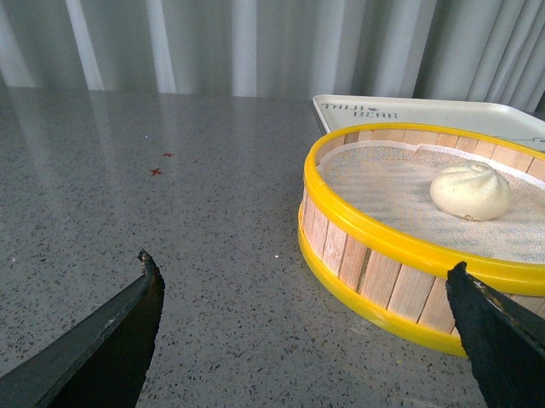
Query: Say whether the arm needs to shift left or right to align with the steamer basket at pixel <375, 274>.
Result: right
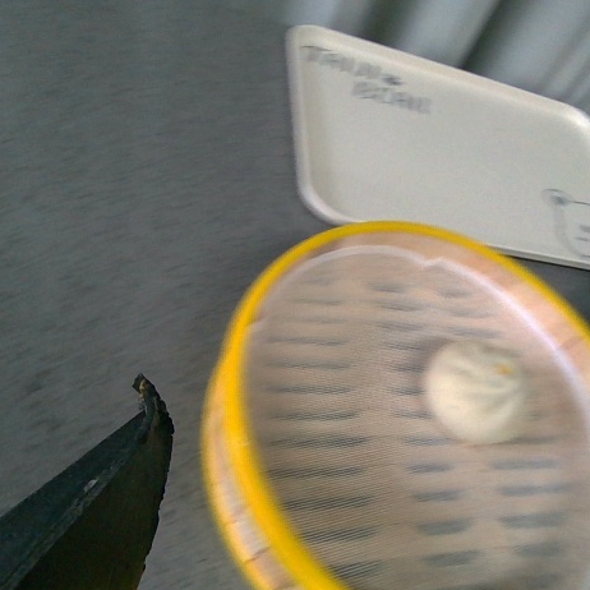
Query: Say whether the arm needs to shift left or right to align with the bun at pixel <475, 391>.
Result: right
